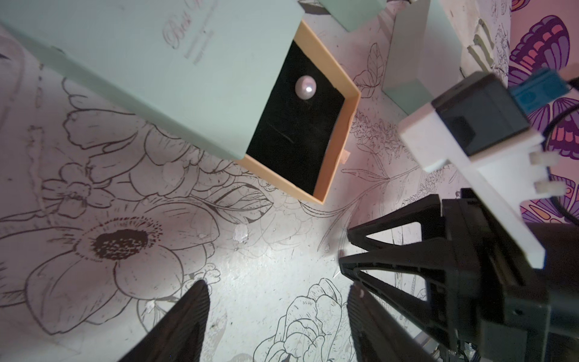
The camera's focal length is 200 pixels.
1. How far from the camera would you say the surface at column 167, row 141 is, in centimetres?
11.7
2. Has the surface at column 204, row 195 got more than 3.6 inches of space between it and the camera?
Yes.
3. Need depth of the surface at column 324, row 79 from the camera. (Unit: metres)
0.152
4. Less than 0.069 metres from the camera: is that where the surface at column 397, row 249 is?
No.
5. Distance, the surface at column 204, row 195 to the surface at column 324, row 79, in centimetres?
11.5
